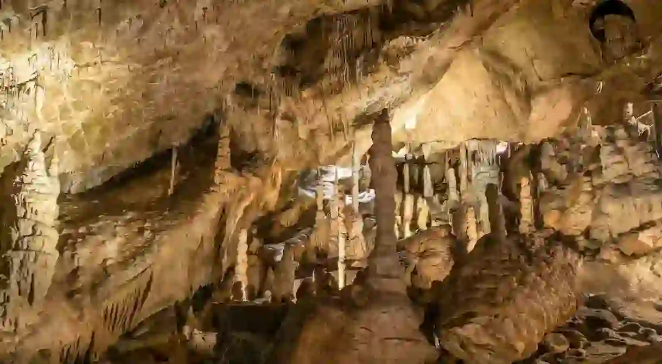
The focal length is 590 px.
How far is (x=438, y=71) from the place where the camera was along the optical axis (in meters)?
7.68

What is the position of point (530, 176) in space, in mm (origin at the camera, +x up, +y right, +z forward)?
(88, 2948, 8625)

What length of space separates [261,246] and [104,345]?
3.70 m

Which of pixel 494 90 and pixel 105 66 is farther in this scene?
pixel 494 90

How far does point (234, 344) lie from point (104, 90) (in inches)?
122

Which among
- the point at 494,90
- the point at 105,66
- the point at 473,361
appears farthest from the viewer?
the point at 494,90

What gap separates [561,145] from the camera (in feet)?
28.2

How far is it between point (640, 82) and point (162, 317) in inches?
275

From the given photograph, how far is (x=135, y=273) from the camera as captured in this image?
6.21 metres

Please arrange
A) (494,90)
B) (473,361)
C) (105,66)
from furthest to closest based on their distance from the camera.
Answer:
(494,90) → (105,66) → (473,361)

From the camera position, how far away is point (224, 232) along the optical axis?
748 cm

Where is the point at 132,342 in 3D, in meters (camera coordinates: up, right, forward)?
(-1.69, -2.10, 6.19)

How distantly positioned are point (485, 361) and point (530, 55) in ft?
15.7

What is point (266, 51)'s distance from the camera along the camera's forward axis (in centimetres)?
689

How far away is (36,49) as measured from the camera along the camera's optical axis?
17.9ft

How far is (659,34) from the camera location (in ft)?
23.5

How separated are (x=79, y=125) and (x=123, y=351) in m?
2.62

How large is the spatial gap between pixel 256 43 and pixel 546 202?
4279mm

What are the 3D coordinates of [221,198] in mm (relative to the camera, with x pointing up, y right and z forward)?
(-205, -1339, 7129)

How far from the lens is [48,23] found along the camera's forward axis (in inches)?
201

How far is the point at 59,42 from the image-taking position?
5422 millimetres

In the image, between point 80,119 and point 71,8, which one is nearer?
point 71,8

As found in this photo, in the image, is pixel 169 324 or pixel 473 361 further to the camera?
pixel 169 324
